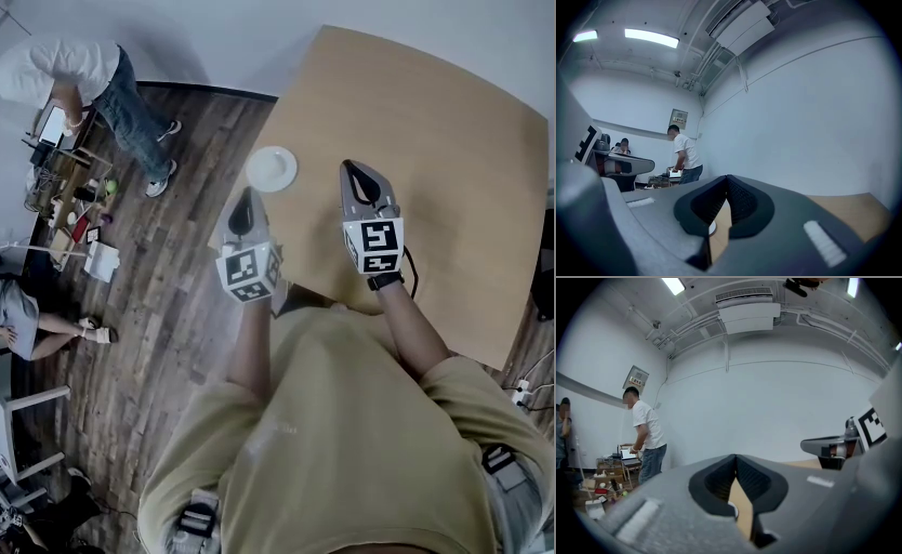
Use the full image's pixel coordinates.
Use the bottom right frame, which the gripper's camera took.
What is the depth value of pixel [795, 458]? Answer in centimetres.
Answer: 70.2 cm
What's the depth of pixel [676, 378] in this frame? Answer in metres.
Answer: 1.604 m
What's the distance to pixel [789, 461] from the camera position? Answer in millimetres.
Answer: 718 mm
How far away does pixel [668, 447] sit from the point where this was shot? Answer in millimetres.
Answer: 1257 mm
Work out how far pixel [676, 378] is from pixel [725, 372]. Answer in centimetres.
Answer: 126.4 cm
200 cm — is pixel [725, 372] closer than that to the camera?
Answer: yes
